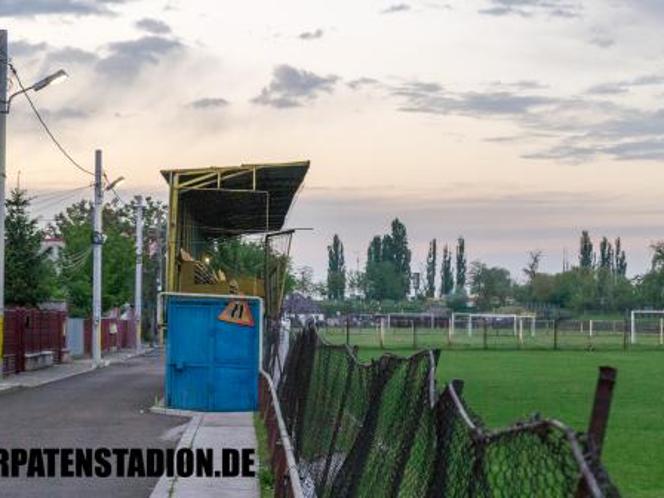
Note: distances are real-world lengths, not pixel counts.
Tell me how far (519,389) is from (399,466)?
24.2m

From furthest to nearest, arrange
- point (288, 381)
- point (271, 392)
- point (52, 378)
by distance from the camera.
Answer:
point (52, 378) > point (288, 381) > point (271, 392)

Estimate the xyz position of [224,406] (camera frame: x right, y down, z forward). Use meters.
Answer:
(-1.91, 2.80, 24.67)

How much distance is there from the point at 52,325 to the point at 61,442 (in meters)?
28.2

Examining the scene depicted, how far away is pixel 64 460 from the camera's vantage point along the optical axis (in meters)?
16.9

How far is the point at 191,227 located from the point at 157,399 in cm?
605

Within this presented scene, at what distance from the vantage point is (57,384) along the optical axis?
34.6 metres

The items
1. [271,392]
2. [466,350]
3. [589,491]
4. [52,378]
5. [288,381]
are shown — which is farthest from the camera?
[466,350]

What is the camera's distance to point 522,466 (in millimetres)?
5611

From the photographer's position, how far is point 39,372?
40326 mm

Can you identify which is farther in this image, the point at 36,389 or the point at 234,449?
the point at 36,389

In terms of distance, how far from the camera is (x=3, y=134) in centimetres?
3370

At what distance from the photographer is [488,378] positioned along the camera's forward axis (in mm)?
36853

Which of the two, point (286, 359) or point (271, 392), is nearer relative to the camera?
point (271, 392)

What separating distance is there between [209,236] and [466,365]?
42.9 feet

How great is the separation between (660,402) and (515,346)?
40.3 meters

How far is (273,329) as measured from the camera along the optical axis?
28.7 metres

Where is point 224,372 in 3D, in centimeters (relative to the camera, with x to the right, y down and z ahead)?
(-191, 220, 2473)

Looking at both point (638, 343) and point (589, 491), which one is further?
point (638, 343)

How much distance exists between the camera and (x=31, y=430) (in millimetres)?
20803

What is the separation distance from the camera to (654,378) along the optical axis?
3705 centimetres

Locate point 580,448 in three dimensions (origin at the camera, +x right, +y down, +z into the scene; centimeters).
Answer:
(76, 61, 426)

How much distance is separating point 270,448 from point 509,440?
10.7 m
